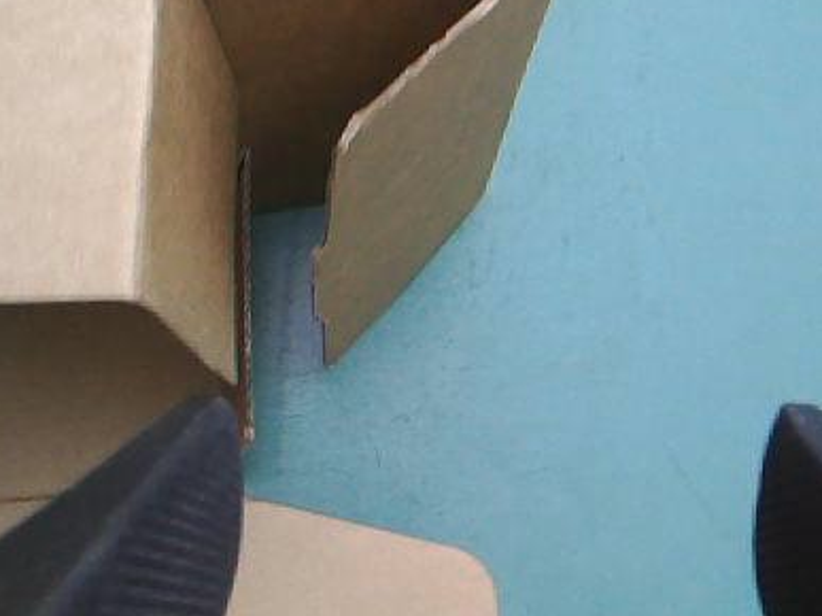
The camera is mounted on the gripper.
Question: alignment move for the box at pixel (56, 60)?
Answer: 9.1 cm left, 2.3 cm up

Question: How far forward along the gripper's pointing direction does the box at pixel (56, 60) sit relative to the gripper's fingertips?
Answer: approx. 11.0 cm

